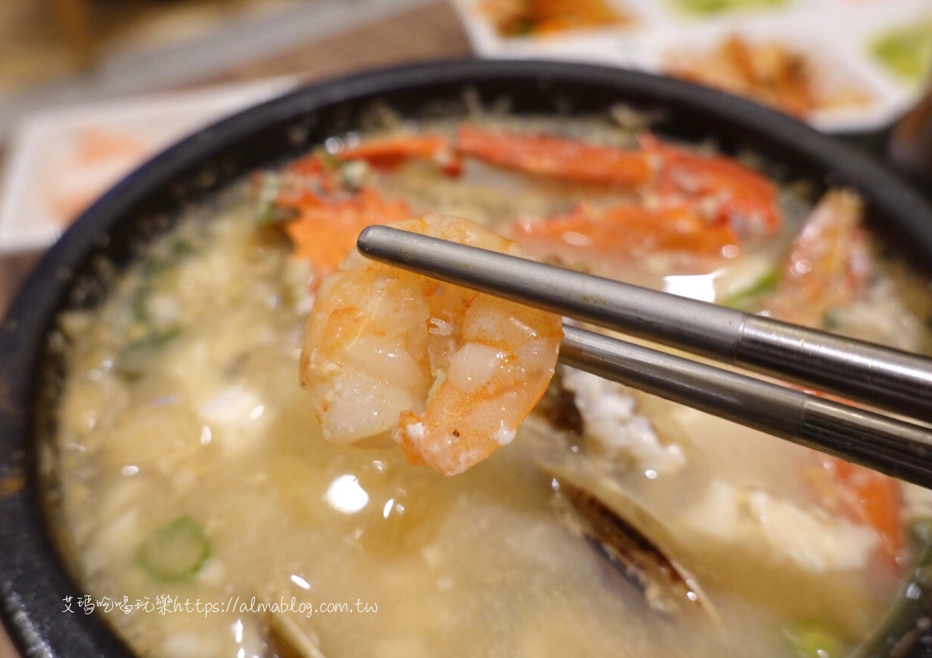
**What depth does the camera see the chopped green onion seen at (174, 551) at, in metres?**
Depth: 0.183 m.

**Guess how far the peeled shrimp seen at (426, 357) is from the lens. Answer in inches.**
Approximately 6.0 in.

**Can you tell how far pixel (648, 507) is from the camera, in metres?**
Estimated at 0.187 m.

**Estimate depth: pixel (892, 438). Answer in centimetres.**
Roughly 14.3 cm from the viewpoint.

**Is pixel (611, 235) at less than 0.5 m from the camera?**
Yep

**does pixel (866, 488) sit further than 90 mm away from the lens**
Yep

